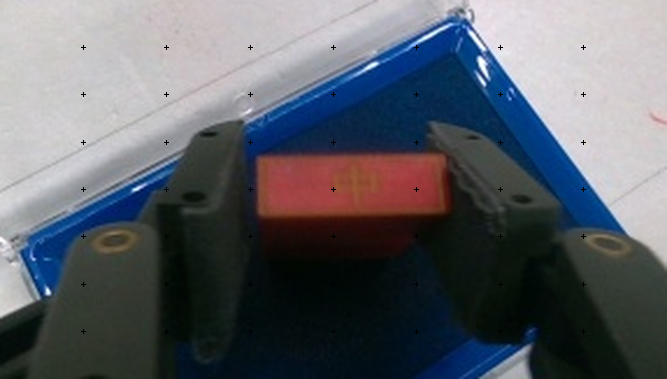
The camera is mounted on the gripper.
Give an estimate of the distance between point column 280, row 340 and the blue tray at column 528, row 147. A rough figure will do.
82 mm
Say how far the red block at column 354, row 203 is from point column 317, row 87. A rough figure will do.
62 mm
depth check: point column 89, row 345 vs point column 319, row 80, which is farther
point column 319, row 80
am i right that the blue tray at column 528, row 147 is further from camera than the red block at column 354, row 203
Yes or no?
yes
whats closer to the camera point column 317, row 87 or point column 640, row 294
point column 640, row 294
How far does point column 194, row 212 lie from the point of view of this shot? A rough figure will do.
75 mm
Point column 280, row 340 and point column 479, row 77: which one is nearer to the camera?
point column 280, row 340
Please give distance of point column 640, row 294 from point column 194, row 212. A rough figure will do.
63 mm
